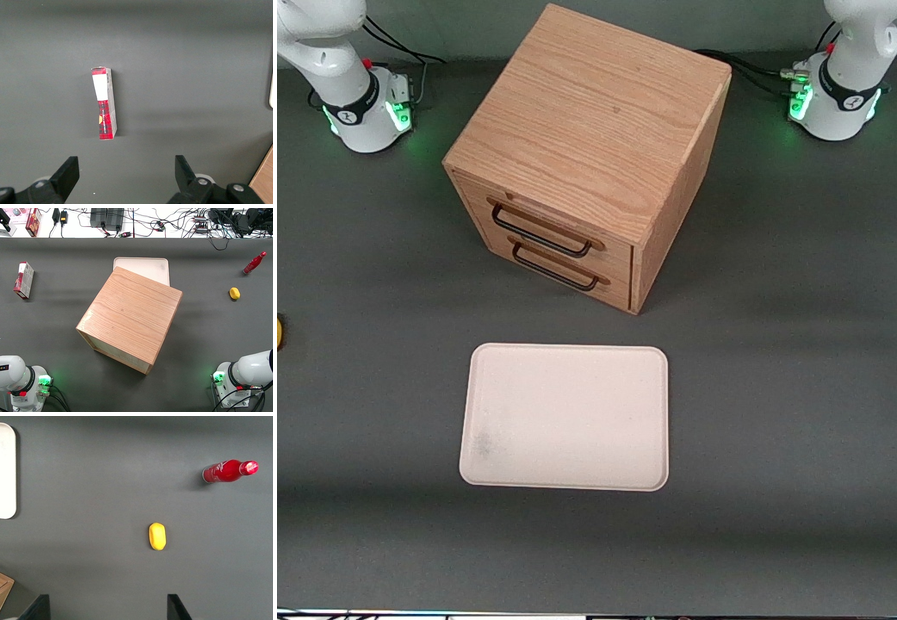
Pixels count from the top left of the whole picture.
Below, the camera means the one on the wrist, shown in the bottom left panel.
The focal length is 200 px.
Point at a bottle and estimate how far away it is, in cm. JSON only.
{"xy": [227, 472], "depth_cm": 45.2}
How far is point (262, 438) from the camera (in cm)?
55.3
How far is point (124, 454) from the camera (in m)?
0.560
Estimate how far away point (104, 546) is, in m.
0.612
